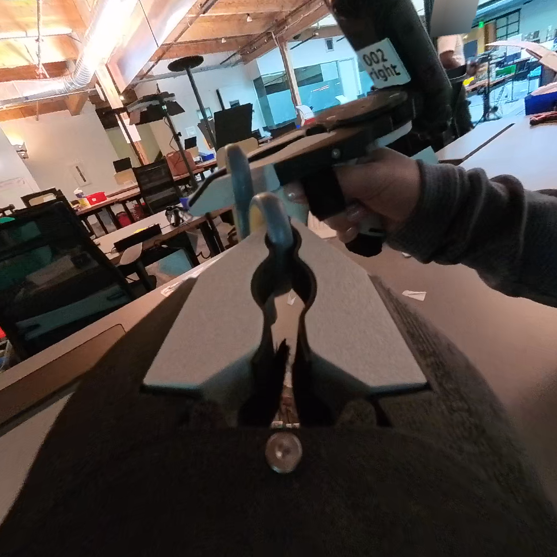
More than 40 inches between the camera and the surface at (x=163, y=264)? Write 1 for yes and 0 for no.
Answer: 1
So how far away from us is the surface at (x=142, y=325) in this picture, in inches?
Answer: about 3.2 inches
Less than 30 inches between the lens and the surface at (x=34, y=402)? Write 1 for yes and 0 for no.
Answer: 1
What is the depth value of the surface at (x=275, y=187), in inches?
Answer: about 6.9 inches
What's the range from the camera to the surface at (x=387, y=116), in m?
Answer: about 0.160 meters
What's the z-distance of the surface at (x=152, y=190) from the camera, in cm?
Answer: about 374.0 centimeters
